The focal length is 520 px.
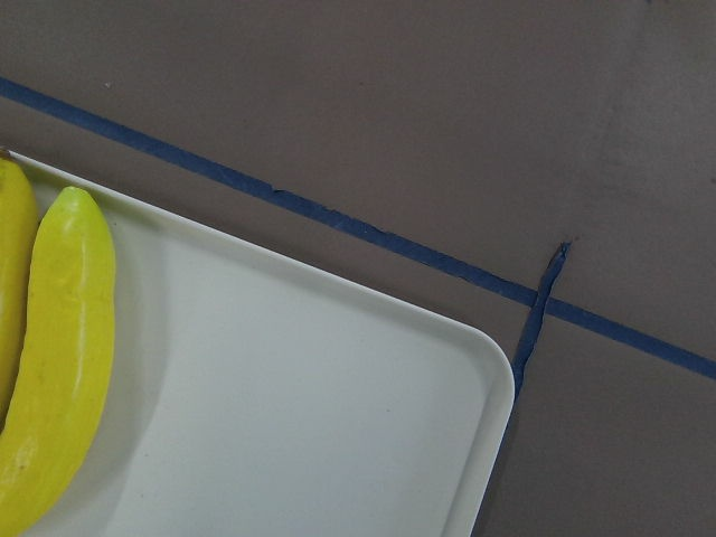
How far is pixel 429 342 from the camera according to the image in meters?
0.291

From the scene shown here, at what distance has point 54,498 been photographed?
9.82 inches

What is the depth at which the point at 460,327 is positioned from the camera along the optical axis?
11.32 inches

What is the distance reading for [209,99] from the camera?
0.298 metres

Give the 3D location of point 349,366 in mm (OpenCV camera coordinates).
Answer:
(-5, 52, 287)

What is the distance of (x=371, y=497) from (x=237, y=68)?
0.827ft

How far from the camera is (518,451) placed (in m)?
0.291

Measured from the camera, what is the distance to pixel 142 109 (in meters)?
0.294

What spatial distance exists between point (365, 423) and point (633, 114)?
246 millimetres

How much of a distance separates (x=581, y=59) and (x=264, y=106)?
19.5 cm

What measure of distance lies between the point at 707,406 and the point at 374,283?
20.9 cm

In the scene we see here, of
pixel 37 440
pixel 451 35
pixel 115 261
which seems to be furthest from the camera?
pixel 451 35

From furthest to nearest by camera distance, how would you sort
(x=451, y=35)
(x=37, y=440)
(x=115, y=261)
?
1. (x=451, y=35)
2. (x=115, y=261)
3. (x=37, y=440)

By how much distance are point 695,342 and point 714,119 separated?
0.140 metres

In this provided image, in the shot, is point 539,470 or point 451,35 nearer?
point 539,470

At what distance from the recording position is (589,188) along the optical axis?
311 mm

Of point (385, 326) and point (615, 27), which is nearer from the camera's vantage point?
point (385, 326)

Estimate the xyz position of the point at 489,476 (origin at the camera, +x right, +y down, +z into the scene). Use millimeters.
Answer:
(72, 112, 285)

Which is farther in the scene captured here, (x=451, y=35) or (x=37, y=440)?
(x=451, y=35)

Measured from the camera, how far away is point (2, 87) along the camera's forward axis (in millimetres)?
289

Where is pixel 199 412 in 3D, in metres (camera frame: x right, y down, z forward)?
(-0.085, 0.075, 0.279)

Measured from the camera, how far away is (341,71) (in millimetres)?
306

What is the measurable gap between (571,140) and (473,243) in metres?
0.088
